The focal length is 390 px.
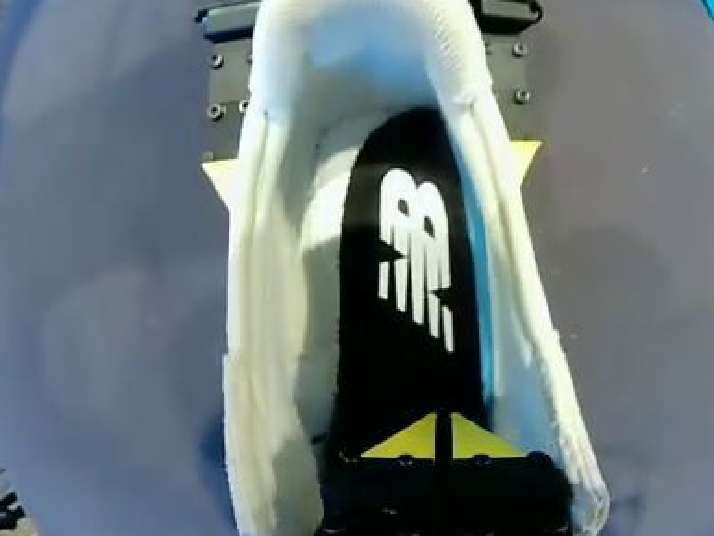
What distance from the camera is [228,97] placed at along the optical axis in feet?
0.413

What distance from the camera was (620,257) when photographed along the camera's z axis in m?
0.165

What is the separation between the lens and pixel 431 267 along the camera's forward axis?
4.98 inches

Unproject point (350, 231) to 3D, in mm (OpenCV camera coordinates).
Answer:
(-2, -13, 138)

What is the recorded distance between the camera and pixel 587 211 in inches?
6.56

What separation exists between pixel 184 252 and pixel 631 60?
0.892 ft

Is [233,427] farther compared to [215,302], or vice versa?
[215,302]

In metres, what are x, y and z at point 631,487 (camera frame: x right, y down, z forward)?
(0.153, 0.132, 0.159)

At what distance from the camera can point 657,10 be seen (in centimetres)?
16.7

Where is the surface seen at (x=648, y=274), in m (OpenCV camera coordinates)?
(0.152, 0.003, 0.163)

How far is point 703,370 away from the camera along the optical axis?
0.519 feet

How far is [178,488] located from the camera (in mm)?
174

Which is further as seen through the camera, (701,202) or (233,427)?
(701,202)

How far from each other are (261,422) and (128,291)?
0.137 m

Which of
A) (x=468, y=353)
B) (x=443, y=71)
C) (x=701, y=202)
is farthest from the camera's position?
(x=701, y=202)

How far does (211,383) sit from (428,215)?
0.420 ft

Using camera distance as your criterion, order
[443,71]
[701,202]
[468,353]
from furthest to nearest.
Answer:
[701,202] > [468,353] > [443,71]

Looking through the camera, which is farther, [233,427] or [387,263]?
[387,263]

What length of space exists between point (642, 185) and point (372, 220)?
152mm

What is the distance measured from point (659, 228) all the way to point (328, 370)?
185 millimetres

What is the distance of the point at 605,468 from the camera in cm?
16.1

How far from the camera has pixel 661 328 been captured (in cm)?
16.2

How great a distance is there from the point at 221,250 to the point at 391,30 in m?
0.134
